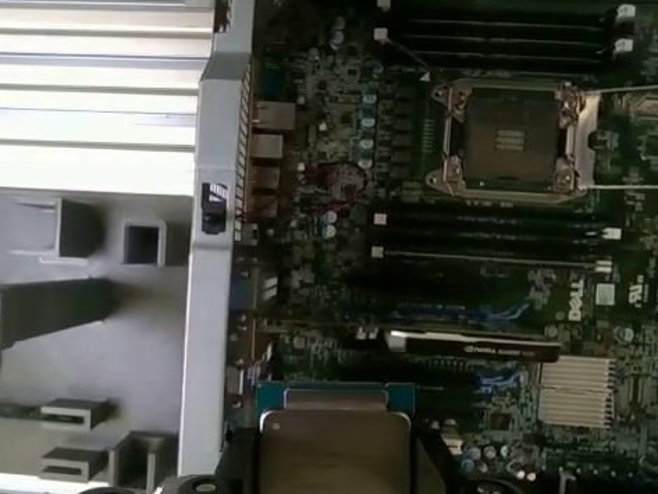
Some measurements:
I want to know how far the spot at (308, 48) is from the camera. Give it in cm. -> 36.7
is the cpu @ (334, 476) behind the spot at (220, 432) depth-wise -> no
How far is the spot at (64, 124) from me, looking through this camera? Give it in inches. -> 15.3
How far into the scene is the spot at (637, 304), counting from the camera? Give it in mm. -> 365
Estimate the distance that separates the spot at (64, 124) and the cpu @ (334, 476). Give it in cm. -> 34.0
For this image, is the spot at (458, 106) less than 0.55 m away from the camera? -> yes
